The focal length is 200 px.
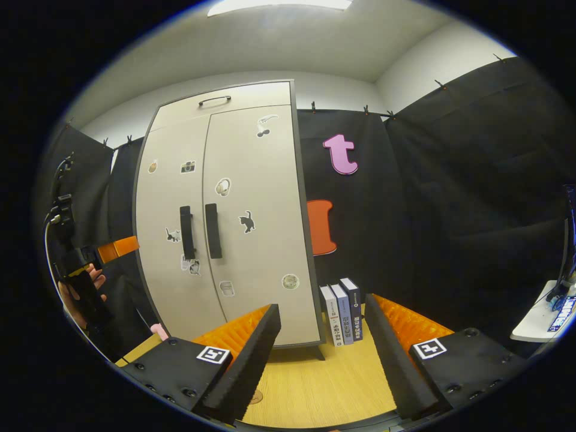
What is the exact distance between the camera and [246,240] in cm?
46.0

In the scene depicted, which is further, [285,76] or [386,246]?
[285,76]

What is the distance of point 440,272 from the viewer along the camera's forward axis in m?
0.747

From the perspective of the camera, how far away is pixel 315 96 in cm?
161.3

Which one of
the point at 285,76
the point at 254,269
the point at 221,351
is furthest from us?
the point at 285,76

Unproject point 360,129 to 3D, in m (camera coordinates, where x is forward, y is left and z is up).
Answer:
(1.089, -0.462, 0.664)

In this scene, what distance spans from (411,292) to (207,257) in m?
1.155

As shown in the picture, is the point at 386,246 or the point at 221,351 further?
the point at 386,246

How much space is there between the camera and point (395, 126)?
40.35 inches

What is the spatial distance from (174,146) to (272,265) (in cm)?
51.1

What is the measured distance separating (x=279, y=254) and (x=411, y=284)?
970 mm

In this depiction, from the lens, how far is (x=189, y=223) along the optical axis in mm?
449

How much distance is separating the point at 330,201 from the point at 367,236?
0.304 meters

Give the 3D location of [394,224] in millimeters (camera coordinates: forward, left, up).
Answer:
(984, -613, -55)

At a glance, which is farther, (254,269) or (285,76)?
(285,76)

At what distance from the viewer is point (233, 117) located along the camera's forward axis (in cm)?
50.5

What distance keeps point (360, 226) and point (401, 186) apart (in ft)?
1.316

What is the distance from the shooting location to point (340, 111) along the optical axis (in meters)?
1.114

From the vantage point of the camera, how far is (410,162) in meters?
0.941

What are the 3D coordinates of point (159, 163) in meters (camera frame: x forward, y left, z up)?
(0.493, 0.420, 0.189)

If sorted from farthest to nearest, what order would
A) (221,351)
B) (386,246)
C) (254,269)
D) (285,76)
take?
(285,76) > (386,246) > (254,269) > (221,351)

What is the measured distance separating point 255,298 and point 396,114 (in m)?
1.450

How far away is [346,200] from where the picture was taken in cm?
101.7
